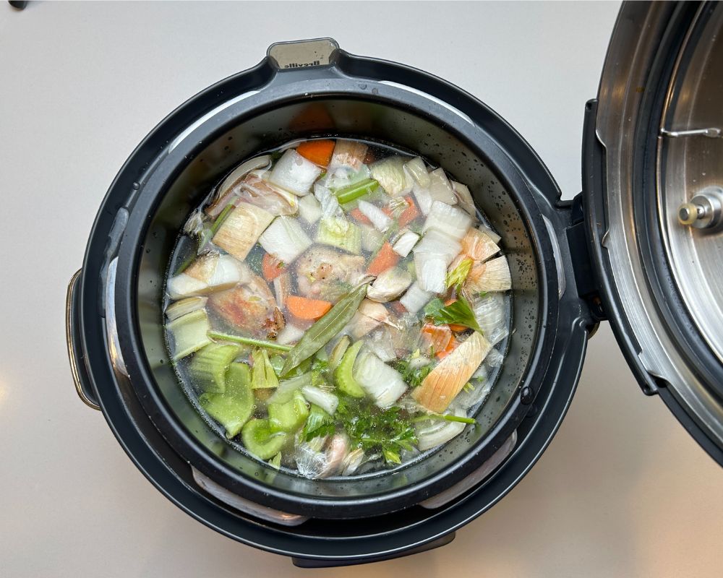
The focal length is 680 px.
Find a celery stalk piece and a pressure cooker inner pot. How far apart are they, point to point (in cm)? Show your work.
Celery stalk piece: at (231, 400), depth ≈ 41.1 cm
Pressure cooker inner pot: at (364, 128), depth ≈ 42.2 cm
Gap in the image plane ≈ 18.4 cm
Depth gap = 42.2 - 41.1 = 1.1 cm
Straight-line distance = √(gap in the image plane² + depth gap²) = √(18.4² + 1.1²) = 18.4 cm
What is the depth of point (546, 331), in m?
0.352
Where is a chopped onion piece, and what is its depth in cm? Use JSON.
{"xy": [208, 276], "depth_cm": 42.1}
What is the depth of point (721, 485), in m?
0.463
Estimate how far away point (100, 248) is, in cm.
37.1
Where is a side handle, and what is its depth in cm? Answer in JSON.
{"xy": [372, 559], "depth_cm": 36.3}
